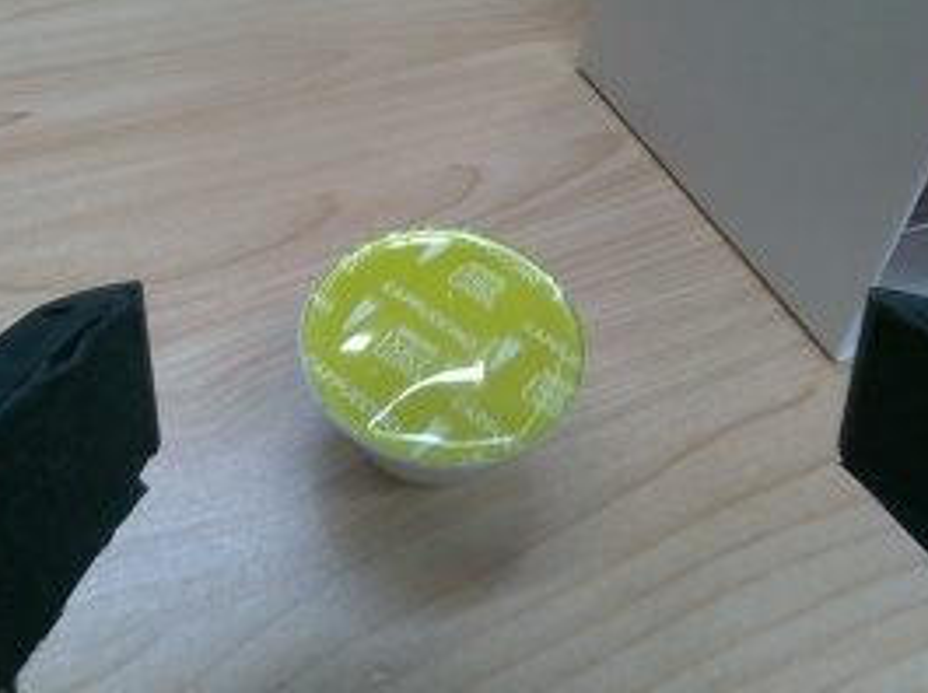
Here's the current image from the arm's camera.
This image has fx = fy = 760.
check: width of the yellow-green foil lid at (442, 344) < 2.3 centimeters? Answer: No
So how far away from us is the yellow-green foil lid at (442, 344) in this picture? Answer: 139 millimeters
